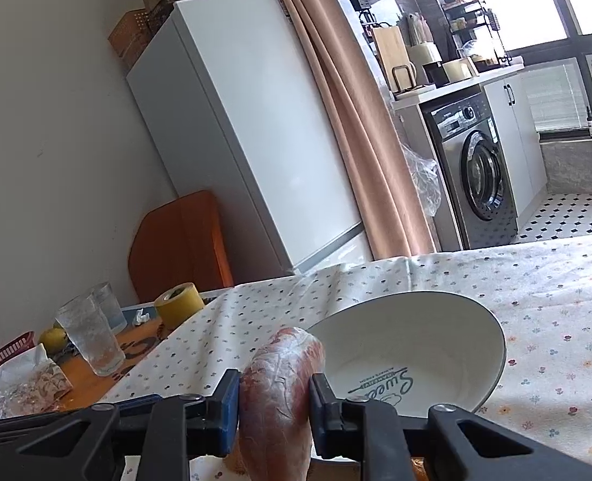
**Question:** Say the depth of the plastic-wrapped orange-pink fruit @ (280, 402). (Unit: mm)
**Answer:** 110 millimetres

**Question:** which of the spot at (435, 335) and the spot at (249, 222) does the camera see from farther away
**Answer:** the spot at (249, 222)

**Question:** What's the camera depth reading for the spot at (362, 382)? (Unit: mm)
**Answer:** 328 millimetres

**Question:** What's the distance from my viewpoint to the spot at (244, 429)? (Unit: mm)
**Answer:** 106 millimetres

**Question:** Work out how far the spot at (269, 195) is from the camera's viewpoint. (Unit: mm)
**Answer:** 1107 millimetres

